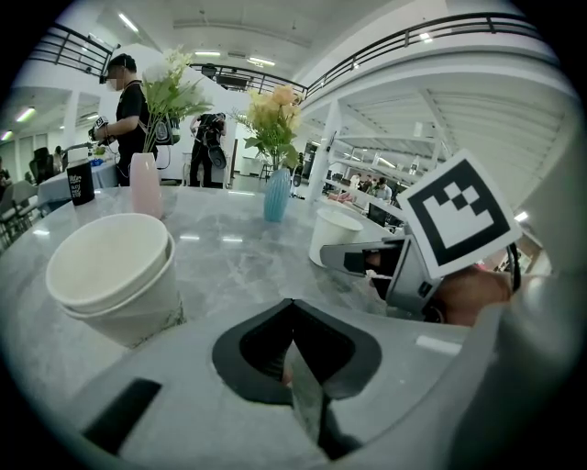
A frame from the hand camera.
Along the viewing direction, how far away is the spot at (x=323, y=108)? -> Roughly 8.7ft from the viewpoint.
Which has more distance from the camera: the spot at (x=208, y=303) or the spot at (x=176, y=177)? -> I think the spot at (x=176, y=177).
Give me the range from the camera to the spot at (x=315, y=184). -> Depth: 9.1ft.
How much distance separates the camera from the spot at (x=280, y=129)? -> Approximately 0.8ft.
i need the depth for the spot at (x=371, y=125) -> 9.4ft from the camera.
